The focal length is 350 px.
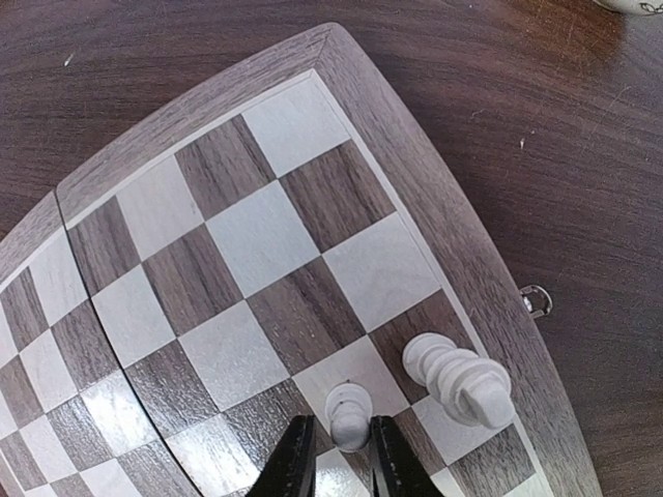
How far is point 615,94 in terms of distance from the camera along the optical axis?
15.2cm

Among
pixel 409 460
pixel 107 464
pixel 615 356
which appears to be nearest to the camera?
pixel 409 460

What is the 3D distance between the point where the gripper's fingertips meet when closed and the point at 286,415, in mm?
27

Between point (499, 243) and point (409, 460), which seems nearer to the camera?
point (409, 460)

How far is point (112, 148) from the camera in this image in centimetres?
12.0

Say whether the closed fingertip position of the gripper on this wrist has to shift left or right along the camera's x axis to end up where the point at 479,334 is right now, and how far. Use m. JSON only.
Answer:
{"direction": "right", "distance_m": 0.048}

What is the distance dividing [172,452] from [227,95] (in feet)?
0.456

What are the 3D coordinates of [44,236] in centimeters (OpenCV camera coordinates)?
(-12.8, -0.4, 11.6)

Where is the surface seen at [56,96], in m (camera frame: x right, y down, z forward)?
(-0.169, -0.090, 0.151)

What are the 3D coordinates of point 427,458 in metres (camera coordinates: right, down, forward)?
(0.033, 0.077, 0.109)

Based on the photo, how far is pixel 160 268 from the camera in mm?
115

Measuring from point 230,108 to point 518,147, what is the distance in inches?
5.08

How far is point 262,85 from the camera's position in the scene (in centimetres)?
12.3

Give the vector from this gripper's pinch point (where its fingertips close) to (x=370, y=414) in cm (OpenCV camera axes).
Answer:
(0.9, 0.0, 1.3)

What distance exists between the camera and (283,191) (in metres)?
0.119

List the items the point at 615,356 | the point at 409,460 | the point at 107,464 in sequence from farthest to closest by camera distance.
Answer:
the point at 615,356
the point at 107,464
the point at 409,460

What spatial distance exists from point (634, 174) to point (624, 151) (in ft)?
0.047

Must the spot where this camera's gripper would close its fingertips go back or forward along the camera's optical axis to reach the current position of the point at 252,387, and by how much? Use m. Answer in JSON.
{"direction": "forward", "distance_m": 0.019}

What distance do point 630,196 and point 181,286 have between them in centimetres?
22.2

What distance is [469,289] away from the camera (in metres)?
0.116

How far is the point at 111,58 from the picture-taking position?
0.153 metres

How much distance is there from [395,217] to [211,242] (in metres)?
0.064

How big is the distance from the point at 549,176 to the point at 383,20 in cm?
11.4

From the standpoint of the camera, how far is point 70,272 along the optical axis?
0.115 m

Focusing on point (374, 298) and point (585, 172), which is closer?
point (374, 298)

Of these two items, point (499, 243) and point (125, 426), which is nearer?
point (125, 426)

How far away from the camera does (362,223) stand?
0.118m
